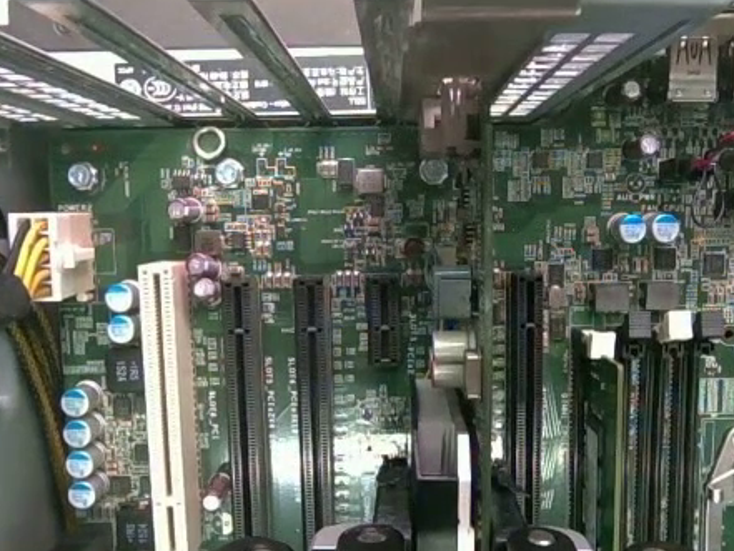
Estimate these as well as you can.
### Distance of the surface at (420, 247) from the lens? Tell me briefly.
The z-distance from the camera to the surface at (420, 247) is 190 millimetres.

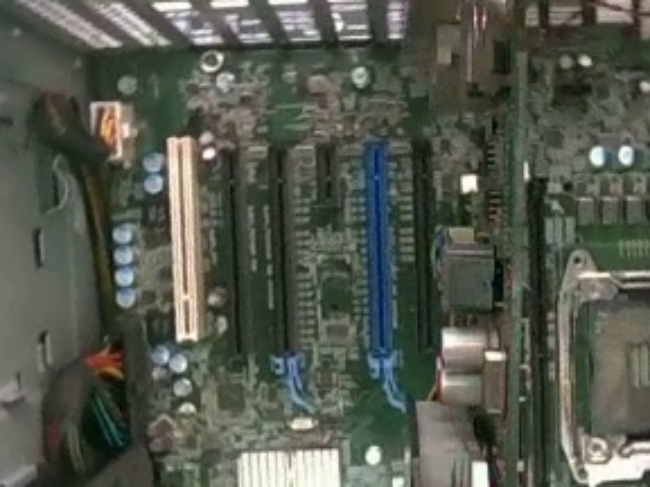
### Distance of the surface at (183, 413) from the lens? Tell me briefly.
The z-distance from the camera to the surface at (183, 413) is 395 millimetres.

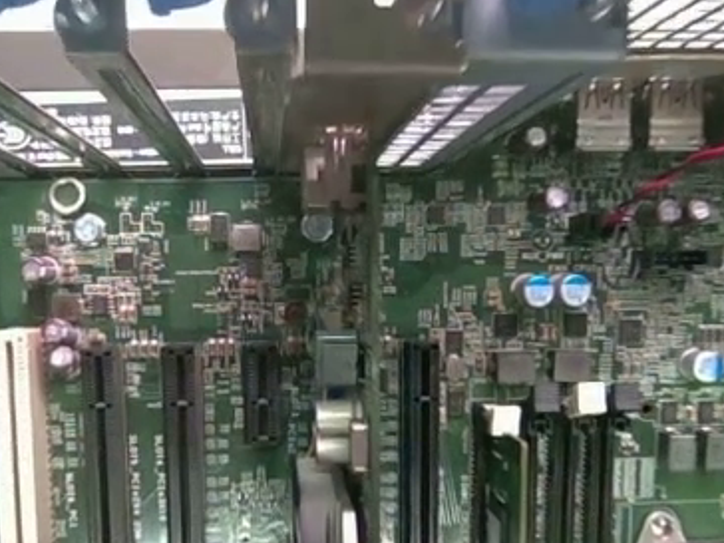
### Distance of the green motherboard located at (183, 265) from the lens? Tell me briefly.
The z-distance from the camera to the green motherboard located at (183, 265) is 201 millimetres.

